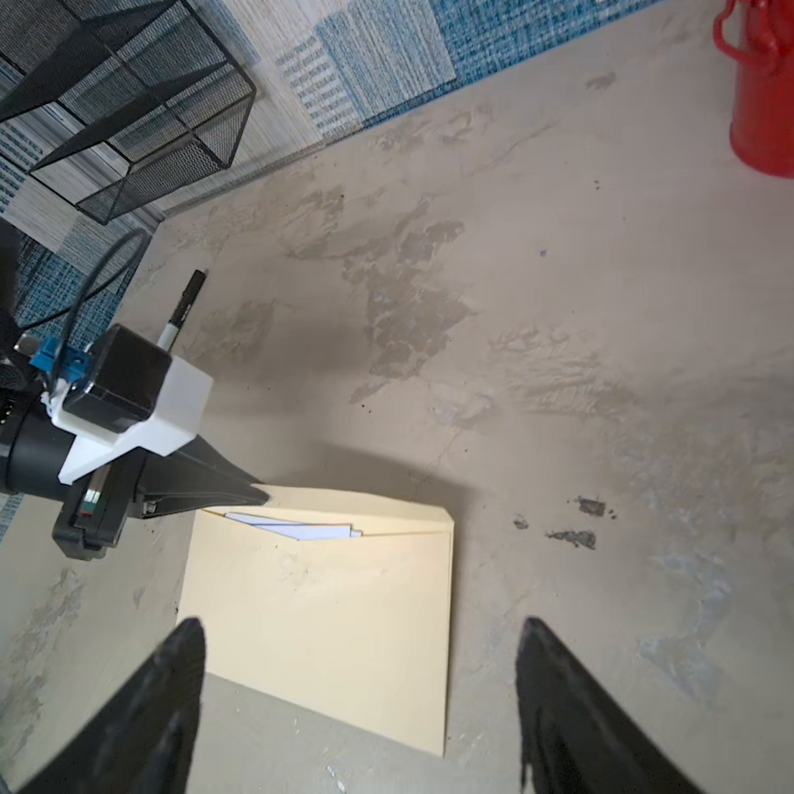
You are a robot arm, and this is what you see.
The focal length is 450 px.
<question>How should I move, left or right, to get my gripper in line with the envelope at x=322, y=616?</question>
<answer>Confirmed: left.</answer>
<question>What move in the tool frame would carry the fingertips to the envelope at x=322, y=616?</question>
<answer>Move the gripper 2.8 cm left, 17.6 cm down and 14.7 cm forward.</answer>
